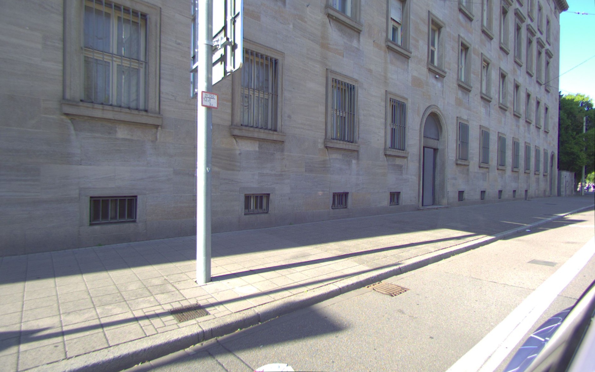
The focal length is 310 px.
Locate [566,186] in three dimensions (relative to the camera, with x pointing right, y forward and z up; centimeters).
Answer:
(3384, 3816, -46)

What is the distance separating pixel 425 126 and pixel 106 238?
12972mm

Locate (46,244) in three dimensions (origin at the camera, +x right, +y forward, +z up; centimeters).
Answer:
(-429, 534, -103)

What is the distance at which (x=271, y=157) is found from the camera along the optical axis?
8.43 m

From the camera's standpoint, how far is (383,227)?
8.91 m

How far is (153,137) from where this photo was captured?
254 inches

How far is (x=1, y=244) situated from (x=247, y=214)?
4641 millimetres

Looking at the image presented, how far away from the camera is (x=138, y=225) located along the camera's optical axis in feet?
20.6

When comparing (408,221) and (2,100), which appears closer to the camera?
(2,100)

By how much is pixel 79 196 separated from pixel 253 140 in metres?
3.98

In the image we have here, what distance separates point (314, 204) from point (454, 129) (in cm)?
1057

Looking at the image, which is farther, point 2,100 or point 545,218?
point 545,218

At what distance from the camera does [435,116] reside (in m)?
15.1

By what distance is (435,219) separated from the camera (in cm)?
1074

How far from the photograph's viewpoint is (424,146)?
14004 millimetres

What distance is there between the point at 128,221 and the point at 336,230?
489 cm

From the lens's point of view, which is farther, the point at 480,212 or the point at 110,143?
the point at 480,212

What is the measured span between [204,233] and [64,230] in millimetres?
2610

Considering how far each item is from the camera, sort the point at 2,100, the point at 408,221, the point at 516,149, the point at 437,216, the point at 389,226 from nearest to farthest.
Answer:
the point at 2,100 → the point at 389,226 → the point at 408,221 → the point at 437,216 → the point at 516,149

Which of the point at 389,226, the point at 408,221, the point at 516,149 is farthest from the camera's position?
the point at 516,149

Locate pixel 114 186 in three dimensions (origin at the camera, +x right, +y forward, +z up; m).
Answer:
(-3.49, 6.01, -0.08)

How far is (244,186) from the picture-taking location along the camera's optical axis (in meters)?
7.90

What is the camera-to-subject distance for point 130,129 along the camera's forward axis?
617cm
